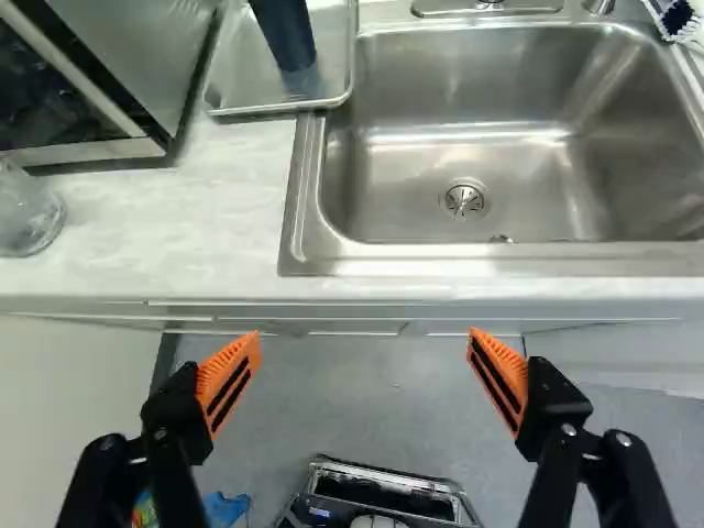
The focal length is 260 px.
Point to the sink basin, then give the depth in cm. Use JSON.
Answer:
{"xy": [413, 164], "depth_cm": 59.0}

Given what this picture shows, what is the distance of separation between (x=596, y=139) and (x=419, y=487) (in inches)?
44.69

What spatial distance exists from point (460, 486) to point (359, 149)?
3.787 feet

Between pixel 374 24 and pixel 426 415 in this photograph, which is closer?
pixel 374 24

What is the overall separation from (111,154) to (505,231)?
25.75 inches

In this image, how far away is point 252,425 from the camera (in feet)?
3.366

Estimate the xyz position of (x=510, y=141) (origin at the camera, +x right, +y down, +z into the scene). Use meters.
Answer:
(0.331, -0.298, 0.584)

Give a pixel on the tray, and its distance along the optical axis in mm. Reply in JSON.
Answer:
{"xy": [257, 108], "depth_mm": 389}

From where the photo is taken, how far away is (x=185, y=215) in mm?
366

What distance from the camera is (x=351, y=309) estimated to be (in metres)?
0.339

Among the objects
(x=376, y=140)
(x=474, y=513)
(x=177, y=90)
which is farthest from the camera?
(x=474, y=513)

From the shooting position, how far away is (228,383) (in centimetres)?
14.1

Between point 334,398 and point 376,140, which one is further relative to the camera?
point 334,398

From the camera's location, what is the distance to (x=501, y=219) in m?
0.536

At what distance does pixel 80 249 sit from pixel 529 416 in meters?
0.542

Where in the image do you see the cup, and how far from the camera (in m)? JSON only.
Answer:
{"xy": [284, 31], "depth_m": 0.361}

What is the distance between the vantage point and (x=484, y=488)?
932 millimetres

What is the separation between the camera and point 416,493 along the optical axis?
36.16 inches

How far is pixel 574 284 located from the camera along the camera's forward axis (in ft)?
0.984

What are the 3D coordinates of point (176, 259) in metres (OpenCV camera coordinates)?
(-0.247, -0.021, 0.349)
